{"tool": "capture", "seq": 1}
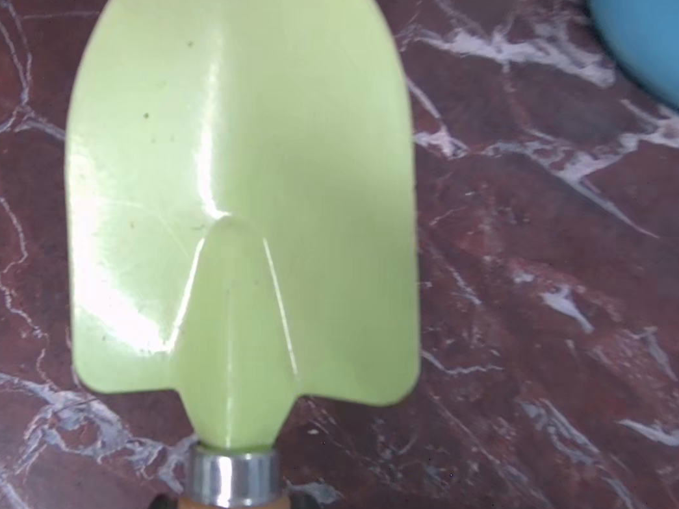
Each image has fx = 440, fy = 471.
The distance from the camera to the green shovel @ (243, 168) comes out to 8.4 cm.
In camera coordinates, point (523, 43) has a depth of 28.7 cm.
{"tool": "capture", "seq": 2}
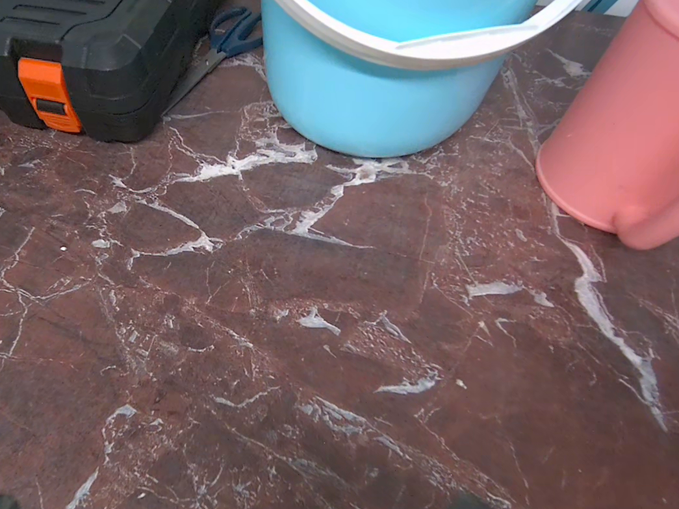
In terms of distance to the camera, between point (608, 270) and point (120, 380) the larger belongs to point (608, 270).
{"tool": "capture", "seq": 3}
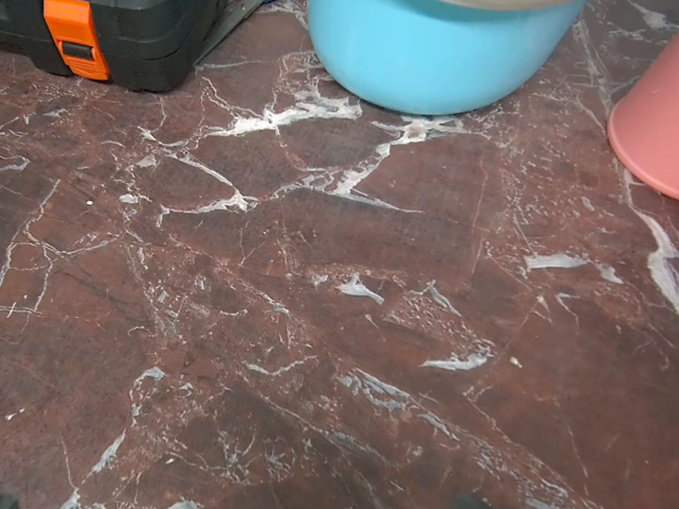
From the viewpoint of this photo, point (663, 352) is 27.1 cm away.
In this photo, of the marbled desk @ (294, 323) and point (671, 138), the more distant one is point (671, 138).
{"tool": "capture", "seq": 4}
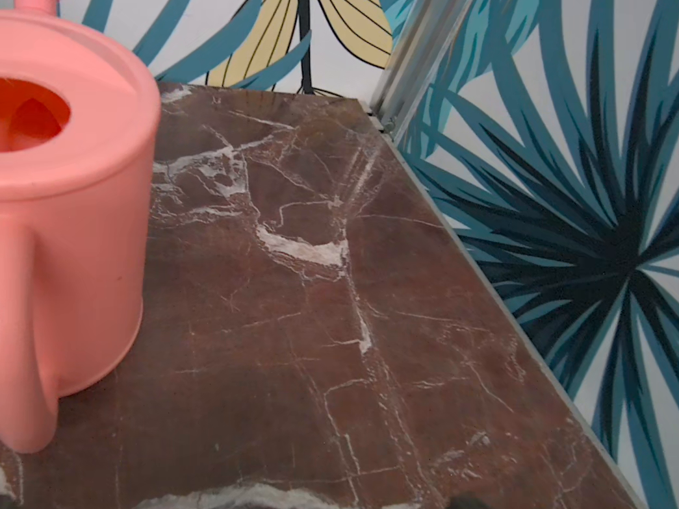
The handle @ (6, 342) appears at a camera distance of 9.1 cm.
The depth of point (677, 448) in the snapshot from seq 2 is 27.0 cm.
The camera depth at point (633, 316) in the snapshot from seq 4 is 34.2 cm.
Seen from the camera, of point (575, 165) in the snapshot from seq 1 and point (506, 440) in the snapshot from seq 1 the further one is point (575, 165) in the snapshot from seq 1.
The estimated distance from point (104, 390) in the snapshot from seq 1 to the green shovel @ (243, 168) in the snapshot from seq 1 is 4.9 cm.
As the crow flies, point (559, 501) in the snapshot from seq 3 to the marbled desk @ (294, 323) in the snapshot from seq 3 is 14.0 cm.
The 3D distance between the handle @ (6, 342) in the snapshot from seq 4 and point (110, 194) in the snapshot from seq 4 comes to 4.9 cm.
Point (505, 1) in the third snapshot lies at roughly 23.6 cm from the camera.
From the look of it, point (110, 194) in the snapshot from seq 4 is 12.0 cm from the camera.
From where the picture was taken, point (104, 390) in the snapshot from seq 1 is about 7.7 cm away.
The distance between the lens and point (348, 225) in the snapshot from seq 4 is 33.3 cm.
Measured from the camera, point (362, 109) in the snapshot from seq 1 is 9.0 cm away.
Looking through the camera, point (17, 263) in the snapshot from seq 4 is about 9.7 cm away.
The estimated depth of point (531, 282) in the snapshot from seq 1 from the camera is 23.6 cm.
